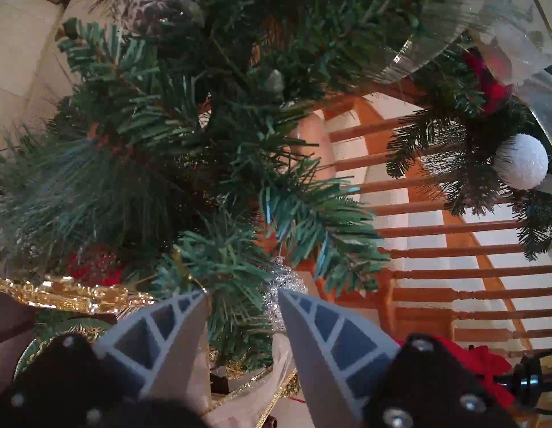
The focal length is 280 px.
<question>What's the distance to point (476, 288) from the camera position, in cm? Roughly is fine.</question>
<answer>84 cm.</answer>
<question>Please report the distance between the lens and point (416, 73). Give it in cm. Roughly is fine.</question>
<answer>25 cm.</answer>
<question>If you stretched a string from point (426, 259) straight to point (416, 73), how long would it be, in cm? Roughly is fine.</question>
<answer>74 cm.</answer>
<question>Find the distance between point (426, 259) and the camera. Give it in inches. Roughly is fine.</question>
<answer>34 in.</answer>
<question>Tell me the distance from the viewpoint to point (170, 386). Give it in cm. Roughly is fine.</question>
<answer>7 cm.</answer>
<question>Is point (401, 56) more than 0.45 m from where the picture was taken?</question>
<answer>No.</answer>
